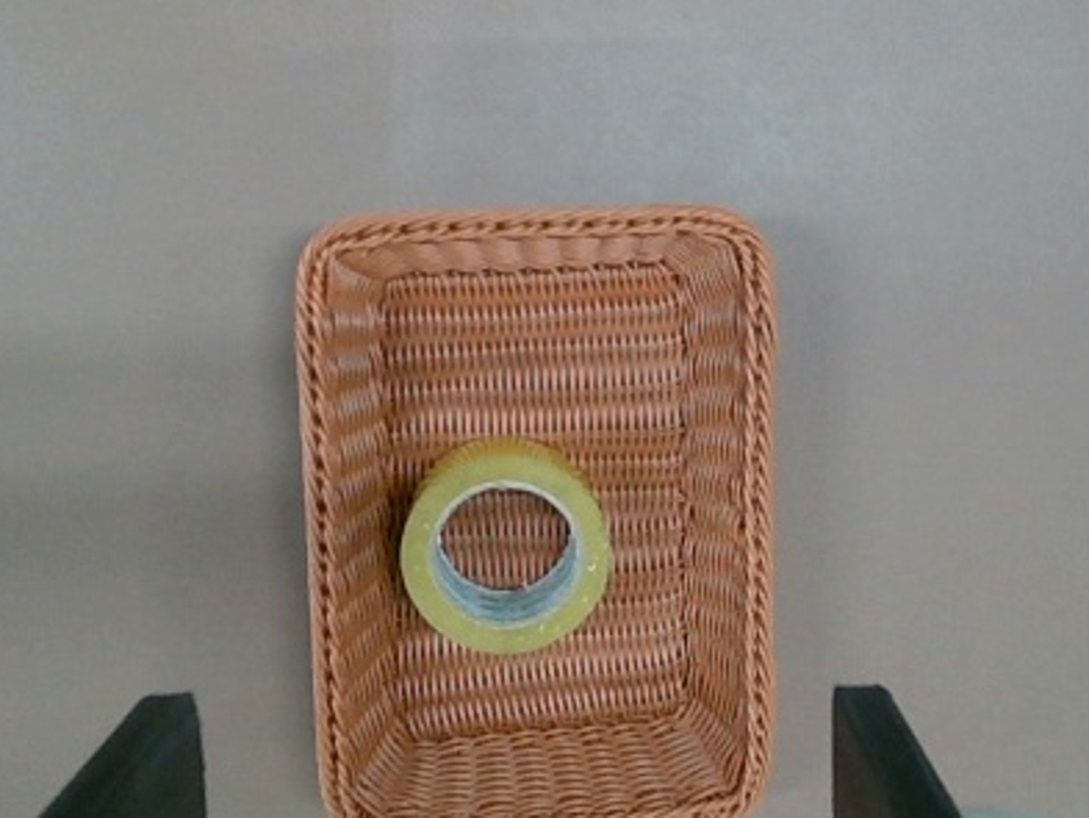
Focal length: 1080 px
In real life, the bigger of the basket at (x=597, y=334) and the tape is the basket.
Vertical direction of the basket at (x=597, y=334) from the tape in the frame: up
